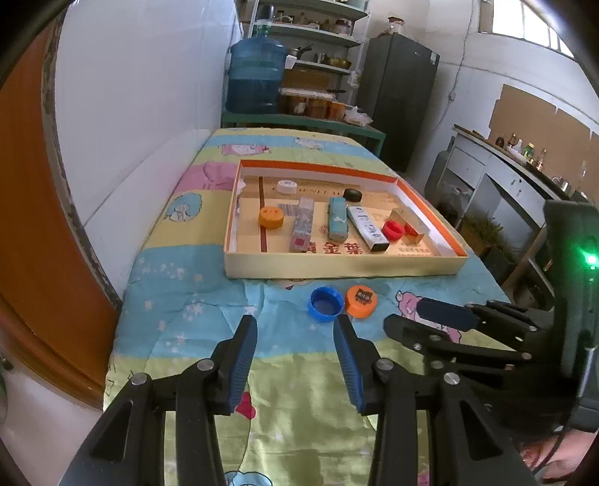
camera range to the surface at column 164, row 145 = 0.267 m
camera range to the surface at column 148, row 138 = 0.209 m
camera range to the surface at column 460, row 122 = 1.428 m
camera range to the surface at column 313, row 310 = 0.184 m
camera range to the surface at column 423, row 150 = 1.957 m
